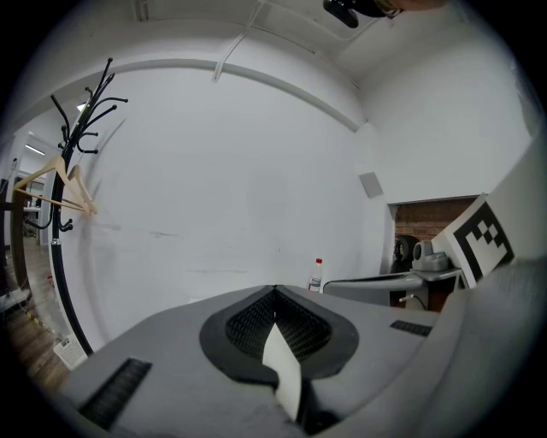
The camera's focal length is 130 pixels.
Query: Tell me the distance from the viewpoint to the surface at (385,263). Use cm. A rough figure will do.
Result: Approx. 87 centimetres.
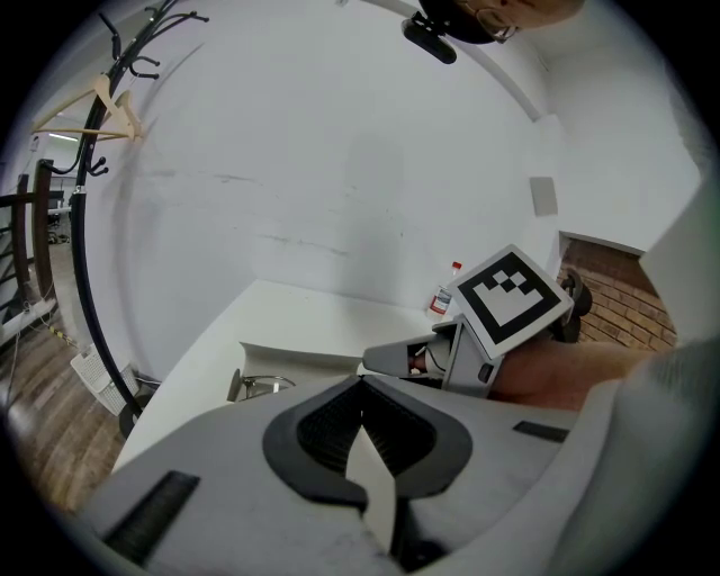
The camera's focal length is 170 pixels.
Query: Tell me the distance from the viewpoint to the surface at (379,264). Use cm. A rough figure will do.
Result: Approx. 59 centimetres.
